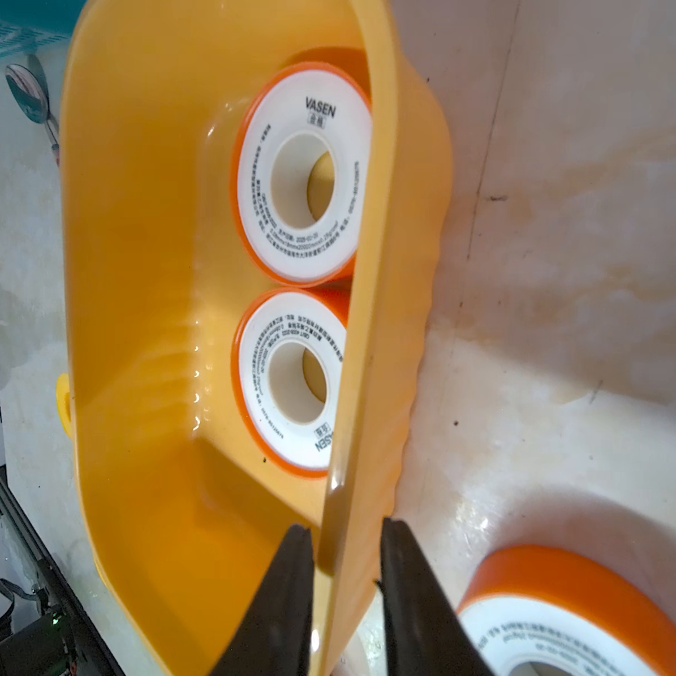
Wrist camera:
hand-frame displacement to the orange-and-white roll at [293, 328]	0.023 m to the left, 0.020 m up, 0.073 m forward
